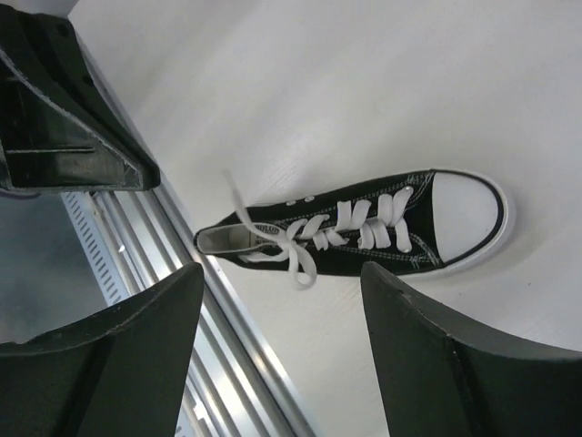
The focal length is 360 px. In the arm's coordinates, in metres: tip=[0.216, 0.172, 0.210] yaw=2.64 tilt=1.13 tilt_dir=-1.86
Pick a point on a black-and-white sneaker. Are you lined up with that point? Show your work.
Black-and-white sneaker: at (429, 223)
Where the gripper would land, going straight down: (370, 285)
Gap right in the image ≈ 0.056 m
Gap up in the image ≈ 0.044 m
Image right, in the arm's axes = (cos(yaw), sin(yaw)) = (cos(2.64), sin(2.64)) = (-0.877, 0.481)
Image up, in the arm's axes = (-sin(yaw), cos(yaw)) = (-0.481, -0.877)
Move = gap right × image right + gap up × image up = 0.056 × (-0.877, 0.481) + 0.044 × (-0.481, -0.877) = (-0.070, -0.012) m
New position = tip + move = (0.216, 0.172) + (-0.070, -0.012) = (0.146, 0.160) m
Length of the move = √((-0.070)² + (-0.012)²) = 0.071 m
Lined up (within 0.02 m)? 0.071 ≥ 0.02, so no
